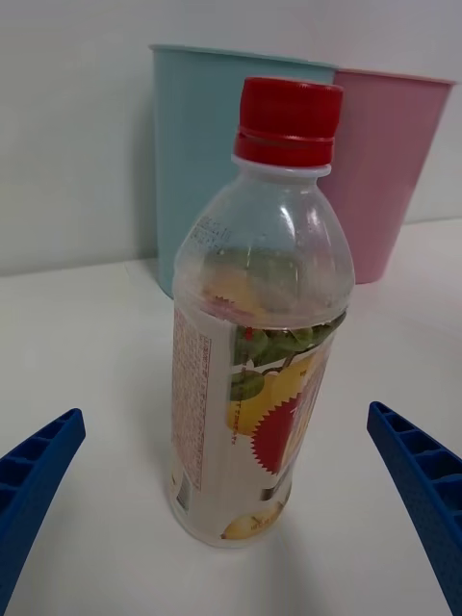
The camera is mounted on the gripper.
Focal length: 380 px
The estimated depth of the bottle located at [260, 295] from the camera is 12.0 centimeters.
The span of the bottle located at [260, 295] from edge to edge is 5.9 centimeters.
